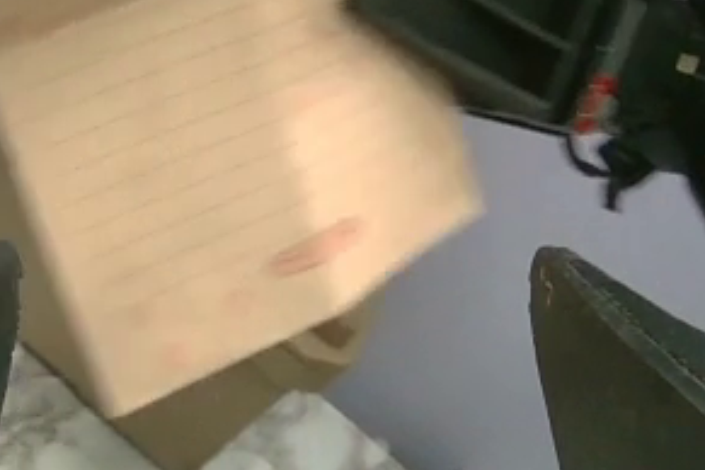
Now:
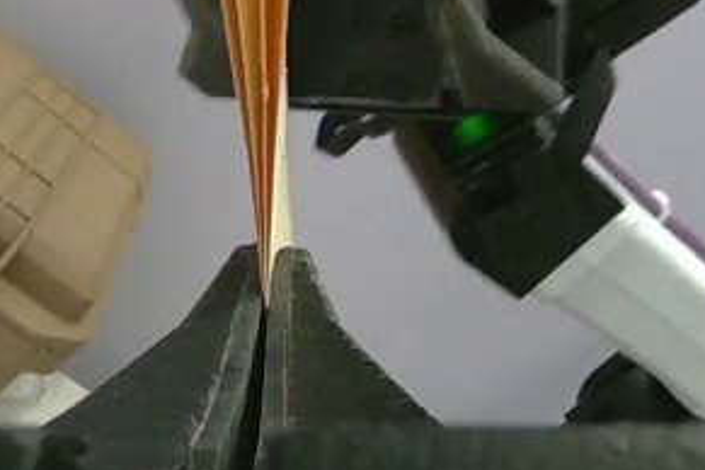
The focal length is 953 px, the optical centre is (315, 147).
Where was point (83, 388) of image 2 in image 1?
[340, 413]
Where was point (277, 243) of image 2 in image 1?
moved
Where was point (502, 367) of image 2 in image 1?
out of view
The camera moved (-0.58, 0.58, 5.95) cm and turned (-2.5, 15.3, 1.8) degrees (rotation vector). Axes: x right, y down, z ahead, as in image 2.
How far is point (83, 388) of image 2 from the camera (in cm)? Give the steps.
In image 1: (340, 413)
Lens distortion: small
Without the rotation = (340, 413) rotated by (2.5, -15.3, -1.8) degrees = (90, 378)
Parallax in y = 378 − 388 = -10 px
Pixels from centre = 378 − 147 = 231 px
Depth = (focal length × move down − pixels from centre × move ahead) / parallax = (953 × 0.58 − 231 × 5.95) / (-10) = (552.74 − 1374.45) / (-10) = -821.71 / (-10) = 82.2 cm
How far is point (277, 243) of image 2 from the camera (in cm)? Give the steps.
In image 1: it moved, so can't triangulate
Depth ≈ 14.0 cm
